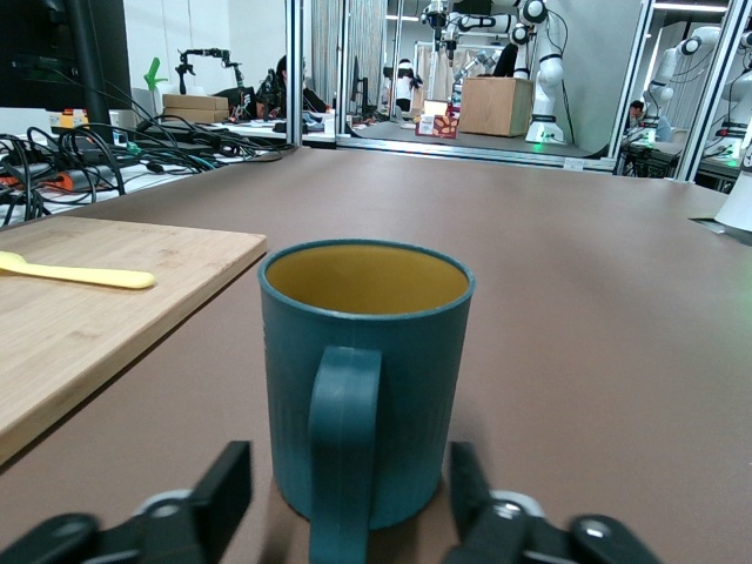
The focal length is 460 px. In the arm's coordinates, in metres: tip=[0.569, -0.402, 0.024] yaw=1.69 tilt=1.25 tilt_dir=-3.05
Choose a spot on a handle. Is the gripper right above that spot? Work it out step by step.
Handle: pixel (344, 447)
Going straight down, the gripper lands at: (351, 459)
Error right in the image: about -0.001 m
Error up in the image: about -0.031 m, after correcting for the viewing angle (in raw pixels, the point is above the landing spot)
Image right, in the arm's axes = (cos(yaw), sin(yaw)) = (cos(1.69), sin(1.69)) = (-0.119, 0.993)
Image up, in the arm's axes = (-sin(yaw), cos(yaw)) = (-0.993, -0.119)
Move = error right * image right + error up * image up = -0.001 * (-0.119, 0.993) + (-0.031) * (-0.993, -0.119) = (0.031, 0.003) m
New position = tip + move = (0.569, -0.402) + (0.031, 0.003) = (0.600, -0.399) m
Length of the move = sqrt(0.031^2 + 0.003^2) = 0.031 m
Lined up (within 0.02 m)? 0.031 >= 0.02, so no
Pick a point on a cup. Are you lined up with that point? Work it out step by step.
Cup: pixel (367, 353)
Going straight down, the gripper lands at: (351, 459)
Error right in the image: about 0.004 m
Error up in the image: about -0.009 m, after correcting for the viewing angle (in raw pixels, the point is above the landing spot)
Image right, in the arm's axes = (cos(yaw), sin(yaw)) = (cos(1.69), sin(1.69)) = (-0.119, 0.993)
Image up, in the arm's axes = (-sin(yaw), cos(yaw)) = (-0.993, -0.119)
Move = error right * image right + error up * image up = 0.004 * (-0.119, 0.993) + (-0.009) * (-0.993, -0.119) = (0.008, 0.005) m
New position = tip + move = (0.569, -0.402) + (0.008, 0.005) = (0.577, -0.397) m
Length of the move = sqrt(0.008^2 + 0.005^2) = 0.009 m
Lined up (within 0.02 m)? 0.009 < 0.02, so yes
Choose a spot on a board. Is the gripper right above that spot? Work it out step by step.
Board: pixel (71, 329)
Going straight down, the gripper lands at: (351, 459)
Error right in the image: about -0.172 m
Error up in the image: about 0.112 m
Image right, in the arm's axes = (cos(yaw), sin(yaw)) = (cos(1.69), sin(1.69)) = (-0.119, 0.993)
Image up, in the arm's axes = (-sin(yaw), cos(yaw)) = (-0.993, -0.119)
Move = error right * image right + error up * image up = -0.172 * (-0.119, 0.993) + 0.112 * (-0.993, -0.119) = (-0.091, -0.184) m
New position = tip + move = (0.569, -0.402) + (-0.091, -0.184) = (0.478, -0.586) m
Length of the move = sqrt((-0.091)^2 + (-0.184)^2) = 0.205 m
Lined up (within 0.02 m)? 0.205 >= 0.02, so no
